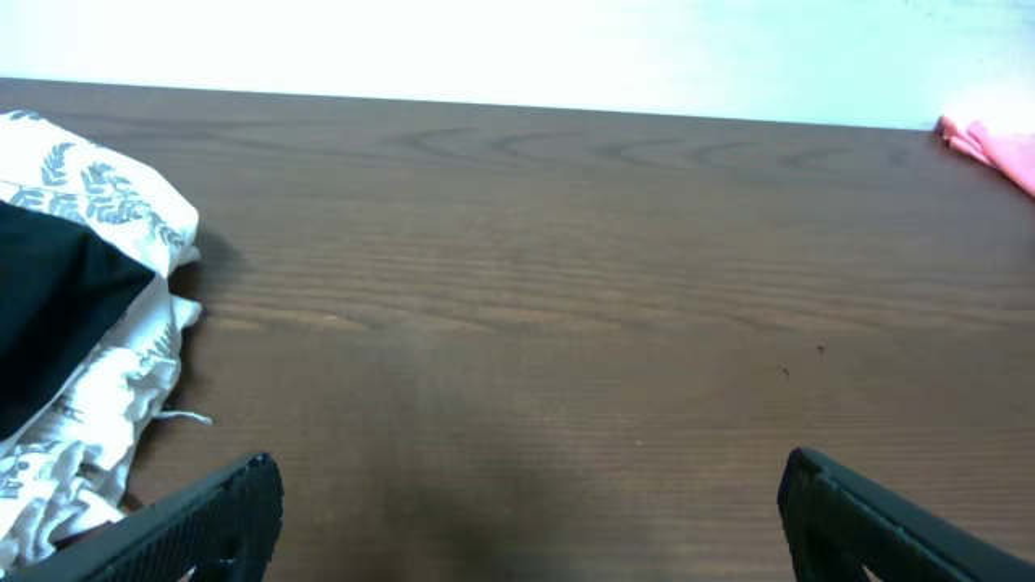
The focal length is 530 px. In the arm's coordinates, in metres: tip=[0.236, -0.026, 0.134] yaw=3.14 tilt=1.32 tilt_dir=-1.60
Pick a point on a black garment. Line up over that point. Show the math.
Black garment: at (73, 283)
Where the gripper would land: below the picture
Gap right in the picture ≈ -0.177 m
Gap up in the picture ≈ 0.113 m
Picture right, in the arm's axes = (cos(yaw), sin(yaw)) = (cos(3.14), sin(3.14)) = (-1.000, 0.002)
Picture up, in the arm's axes = (-sin(yaw), cos(yaw)) = (-0.002, -1.000)
Move = gap right · picture right + gap up · picture up = -0.177 · (-1.000, 0.002) + 0.113 · (-0.002, -1.000) = (0.177, -0.113) m
Goal = tip + move = (0.236, -0.026) + (0.177, -0.113) = (0.413, -0.139) m
Length of the move = √(0.177² + (-0.113)²) = 0.210 m
Lined up before the move (within 0.02 m)? 0.210 ≥ 0.02, so no
